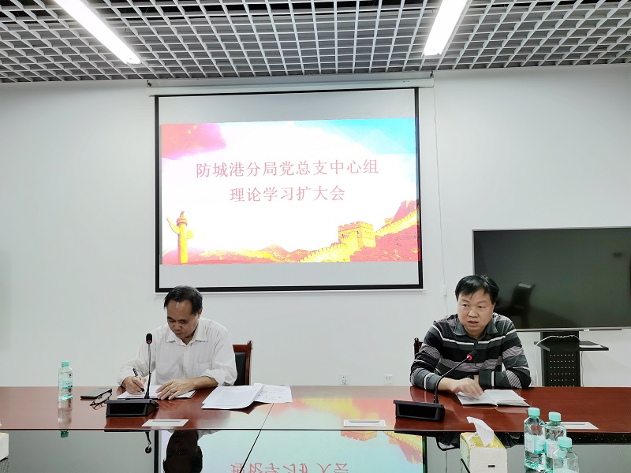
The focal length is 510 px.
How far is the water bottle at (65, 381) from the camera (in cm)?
211.4
